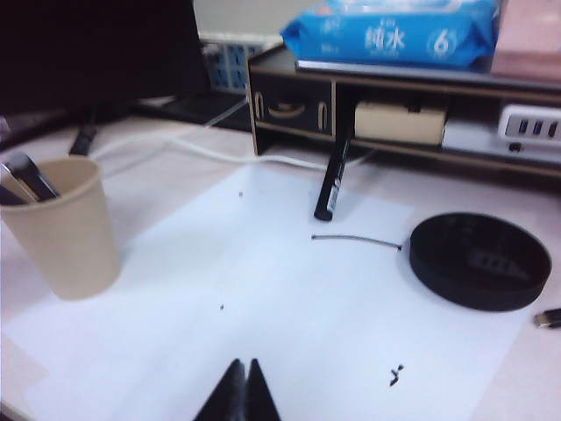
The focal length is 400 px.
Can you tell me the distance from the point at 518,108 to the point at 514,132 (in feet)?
0.07

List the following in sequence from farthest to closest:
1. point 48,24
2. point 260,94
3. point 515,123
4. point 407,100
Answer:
point 48,24, point 260,94, point 407,100, point 515,123

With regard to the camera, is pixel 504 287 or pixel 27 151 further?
pixel 27 151

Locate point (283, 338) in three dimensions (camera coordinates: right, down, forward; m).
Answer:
(-0.001, 0.088, 0.272)

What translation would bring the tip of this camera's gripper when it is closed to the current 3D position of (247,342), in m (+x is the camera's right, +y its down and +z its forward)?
(-0.017, 0.053, 0.174)

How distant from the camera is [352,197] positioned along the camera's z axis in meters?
0.42

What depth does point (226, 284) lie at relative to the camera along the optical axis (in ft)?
1.04

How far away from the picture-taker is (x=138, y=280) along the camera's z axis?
0.33 metres

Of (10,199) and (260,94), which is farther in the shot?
(260,94)

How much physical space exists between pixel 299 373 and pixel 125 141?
44.3cm

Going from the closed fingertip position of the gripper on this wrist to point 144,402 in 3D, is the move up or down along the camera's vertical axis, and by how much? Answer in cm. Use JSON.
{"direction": "down", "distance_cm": 7.8}

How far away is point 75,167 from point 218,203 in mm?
144

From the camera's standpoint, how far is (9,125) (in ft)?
2.02

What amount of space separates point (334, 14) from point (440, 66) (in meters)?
0.12

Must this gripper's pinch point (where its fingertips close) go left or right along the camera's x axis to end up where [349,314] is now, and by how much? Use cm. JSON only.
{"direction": "right", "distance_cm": 5.5}

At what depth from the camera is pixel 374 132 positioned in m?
0.43

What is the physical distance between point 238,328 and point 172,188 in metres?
0.23

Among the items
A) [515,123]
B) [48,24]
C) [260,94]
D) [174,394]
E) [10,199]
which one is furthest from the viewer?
[48,24]

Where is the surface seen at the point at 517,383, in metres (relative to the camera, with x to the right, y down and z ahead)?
(0.136, 0.103, 0.235)

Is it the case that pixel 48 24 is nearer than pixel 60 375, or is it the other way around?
pixel 60 375

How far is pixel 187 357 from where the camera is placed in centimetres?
26.3

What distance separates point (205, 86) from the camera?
57.2 cm

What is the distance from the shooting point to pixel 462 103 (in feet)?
1.39

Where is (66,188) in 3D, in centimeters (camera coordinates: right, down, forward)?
(-17.6, -1.7, 32.2)

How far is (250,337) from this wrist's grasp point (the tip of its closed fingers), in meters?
0.19

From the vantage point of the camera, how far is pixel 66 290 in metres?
0.31

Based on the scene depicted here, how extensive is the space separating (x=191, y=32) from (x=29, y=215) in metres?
0.36
